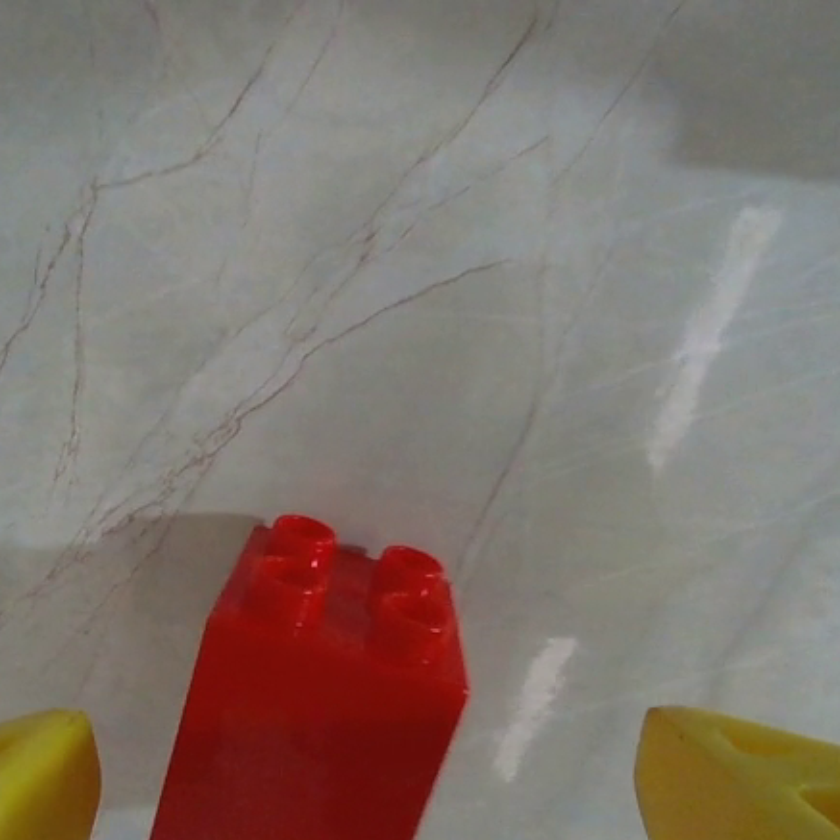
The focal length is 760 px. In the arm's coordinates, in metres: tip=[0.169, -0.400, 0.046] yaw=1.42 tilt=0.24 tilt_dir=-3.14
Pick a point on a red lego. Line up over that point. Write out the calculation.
Red lego: pixel (329, 691)
Spot straight below the gripper: (366, 749)
Gap right in the image ≈ -0.004 m
Gap up in the image ≈ 0.011 m
Image right, in the arm's axes = (cos(yaw), sin(yaw)) = (cos(1.42), sin(1.42)) = (0.150, 0.989)
Image up, in the arm's axes = (-sin(yaw), cos(yaw)) = (-0.989, 0.150)
Move = gap right * image right + gap up * image up = -0.004 * (0.150, 0.989) + 0.011 * (-0.989, 0.150) = (-0.011, -0.002) m
New position = tip + move = (0.169, -0.400) + (-0.011, -0.002) = (0.158, -0.402) m
Distance to move = sqrt((-0.011)^2 + (-0.002)^2) = 0.011 m
Lined up before moving (within 0.02 m)? 0.011 < 0.02, so yes
